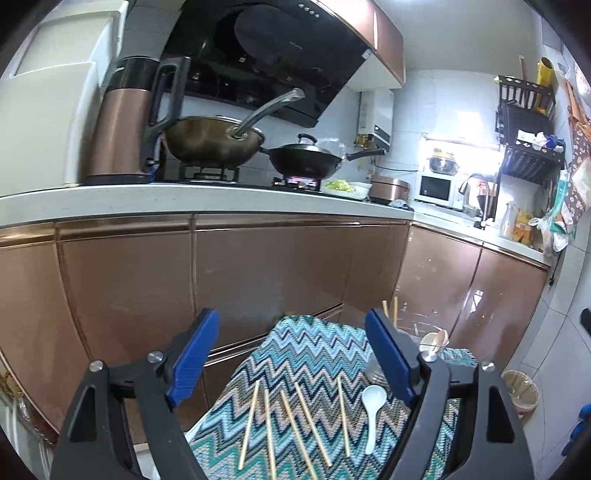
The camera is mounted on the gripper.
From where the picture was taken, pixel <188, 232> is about 15 inches away.
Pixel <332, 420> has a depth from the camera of 12 inches.
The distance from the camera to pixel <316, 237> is 24 inches.
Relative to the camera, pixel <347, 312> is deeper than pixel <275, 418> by 24 inches.
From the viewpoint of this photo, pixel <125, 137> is 11 inches away.
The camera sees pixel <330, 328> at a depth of 23 inches.
